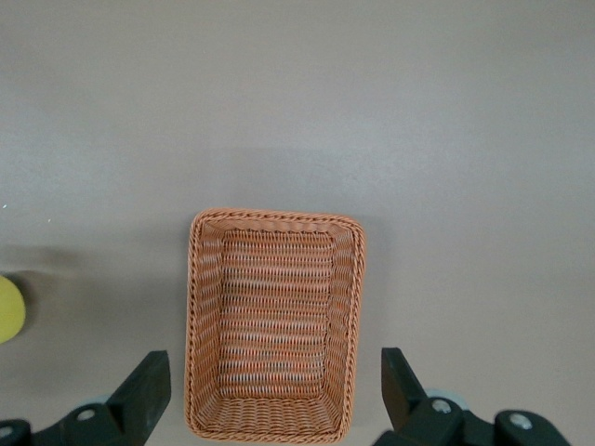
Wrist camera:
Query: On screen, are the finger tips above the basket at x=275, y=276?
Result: no
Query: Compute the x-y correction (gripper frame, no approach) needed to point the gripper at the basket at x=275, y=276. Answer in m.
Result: left: 0.023 m, down: 0.066 m
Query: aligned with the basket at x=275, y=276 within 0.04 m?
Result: no
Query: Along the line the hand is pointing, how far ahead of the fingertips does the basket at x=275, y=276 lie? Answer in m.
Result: ~0.390 m
